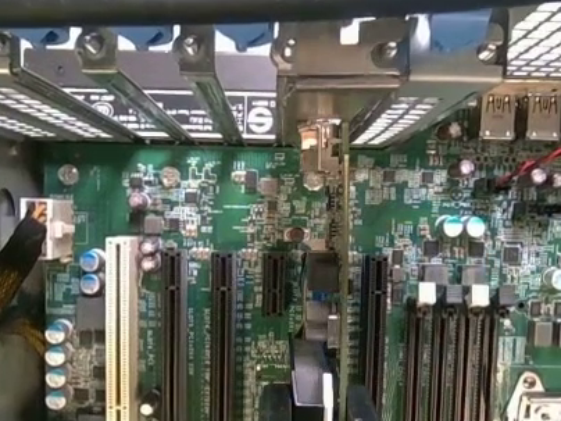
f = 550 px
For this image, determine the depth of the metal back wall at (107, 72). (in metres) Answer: 0.118m
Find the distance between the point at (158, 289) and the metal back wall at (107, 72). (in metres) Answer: 0.123m
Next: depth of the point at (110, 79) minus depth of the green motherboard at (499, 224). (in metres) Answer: -0.102m
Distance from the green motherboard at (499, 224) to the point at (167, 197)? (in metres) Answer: 0.137m
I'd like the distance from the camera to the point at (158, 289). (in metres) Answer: 0.223m
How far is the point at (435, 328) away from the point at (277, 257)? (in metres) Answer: 0.071m
